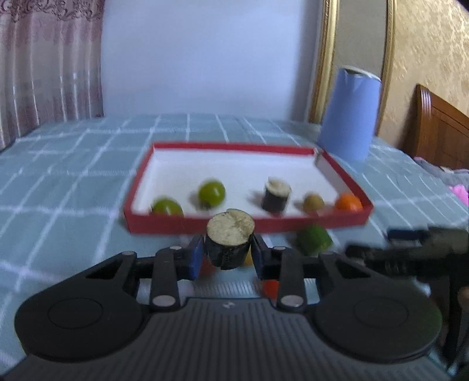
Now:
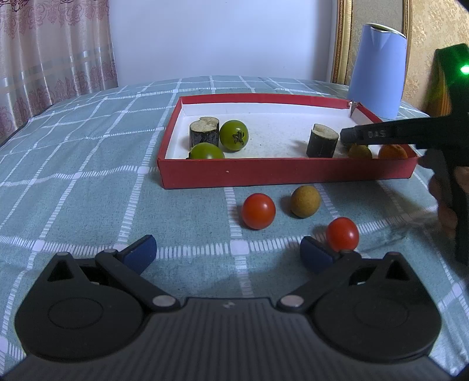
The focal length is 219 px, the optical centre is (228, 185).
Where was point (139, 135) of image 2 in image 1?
[113, 177]
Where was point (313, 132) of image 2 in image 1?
[266, 187]
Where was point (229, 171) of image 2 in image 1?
[184, 224]
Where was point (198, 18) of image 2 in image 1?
[184, 50]
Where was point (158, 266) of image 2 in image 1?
hidden
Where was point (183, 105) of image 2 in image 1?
[155, 151]
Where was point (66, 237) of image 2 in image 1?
[48, 267]
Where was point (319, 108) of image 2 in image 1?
[283, 156]
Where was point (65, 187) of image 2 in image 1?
[47, 221]
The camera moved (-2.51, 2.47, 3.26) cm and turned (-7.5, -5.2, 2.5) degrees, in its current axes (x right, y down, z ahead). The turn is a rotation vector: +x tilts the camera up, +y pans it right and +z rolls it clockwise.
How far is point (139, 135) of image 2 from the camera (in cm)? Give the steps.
In image 1: (113, 177)
Lens distortion: too large to triangulate
Depth ≈ 29.2 cm
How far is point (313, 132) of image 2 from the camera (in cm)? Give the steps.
In image 1: (266, 187)
Lens distortion: too large to triangulate
Depth ≈ 22.8 cm
